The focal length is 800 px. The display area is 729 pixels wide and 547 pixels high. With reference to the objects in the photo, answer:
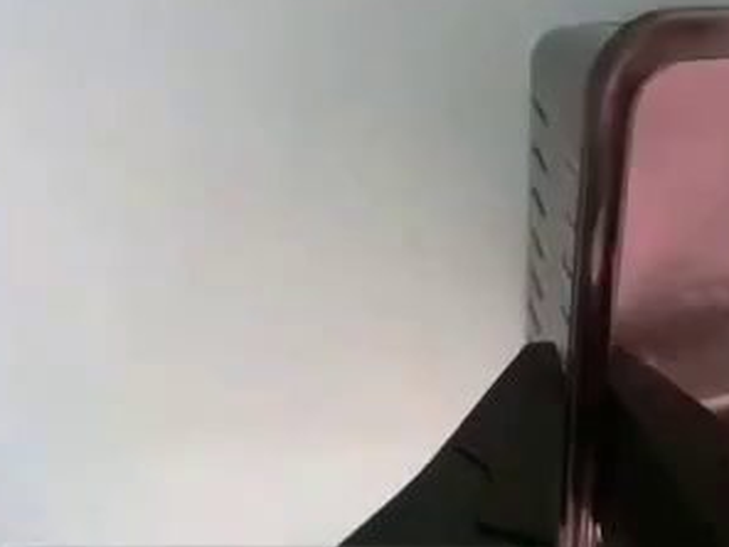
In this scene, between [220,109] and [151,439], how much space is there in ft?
0.278

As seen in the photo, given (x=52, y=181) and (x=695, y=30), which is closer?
(x=695, y=30)

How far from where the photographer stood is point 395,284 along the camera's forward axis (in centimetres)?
19.0

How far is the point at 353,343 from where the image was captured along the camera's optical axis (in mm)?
196

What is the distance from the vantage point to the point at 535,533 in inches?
2.33

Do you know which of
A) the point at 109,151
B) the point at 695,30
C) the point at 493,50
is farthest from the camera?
the point at 109,151

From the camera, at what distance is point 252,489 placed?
21.2 centimetres

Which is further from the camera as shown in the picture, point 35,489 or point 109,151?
point 35,489

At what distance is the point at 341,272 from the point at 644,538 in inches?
4.88

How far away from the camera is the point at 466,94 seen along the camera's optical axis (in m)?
0.174

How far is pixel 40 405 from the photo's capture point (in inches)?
8.41

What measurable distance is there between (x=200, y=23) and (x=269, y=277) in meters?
0.058

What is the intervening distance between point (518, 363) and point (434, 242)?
9.2 centimetres

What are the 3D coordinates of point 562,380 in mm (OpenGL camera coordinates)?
(23, -12, -89)

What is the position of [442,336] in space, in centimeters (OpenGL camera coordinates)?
(1.9, -1.5, -19.2)

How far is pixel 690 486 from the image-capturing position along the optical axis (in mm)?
64

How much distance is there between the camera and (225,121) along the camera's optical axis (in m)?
0.184

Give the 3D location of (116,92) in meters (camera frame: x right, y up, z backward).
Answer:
(-0.053, 0.040, -0.186)

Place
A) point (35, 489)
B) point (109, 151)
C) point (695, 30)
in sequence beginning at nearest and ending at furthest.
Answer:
1. point (695, 30)
2. point (109, 151)
3. point (35, 489)

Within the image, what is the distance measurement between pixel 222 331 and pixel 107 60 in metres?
0.066

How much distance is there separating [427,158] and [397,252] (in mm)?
23

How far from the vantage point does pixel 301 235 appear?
0.190 metres

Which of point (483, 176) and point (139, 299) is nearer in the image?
point (483, 176)
